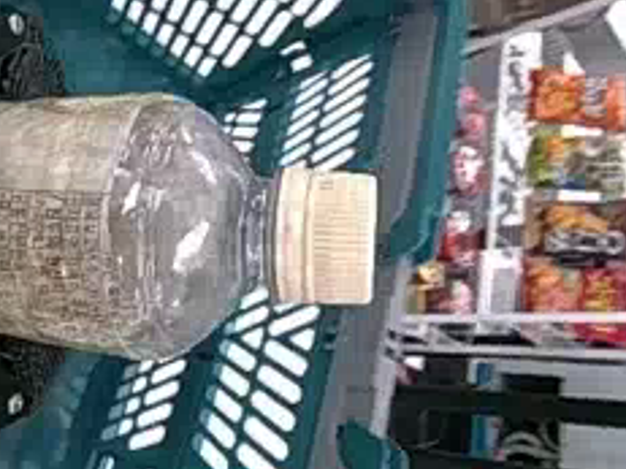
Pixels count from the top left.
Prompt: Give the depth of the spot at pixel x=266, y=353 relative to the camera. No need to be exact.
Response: 31cm

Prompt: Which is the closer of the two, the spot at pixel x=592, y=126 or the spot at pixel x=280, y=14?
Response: The spot at pixel x=280, y=14

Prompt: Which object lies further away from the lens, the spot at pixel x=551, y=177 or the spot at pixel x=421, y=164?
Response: The spot at pixel x=551, y=177

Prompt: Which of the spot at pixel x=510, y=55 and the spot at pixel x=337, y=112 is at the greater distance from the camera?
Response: The spot at pixel x=510, y=55

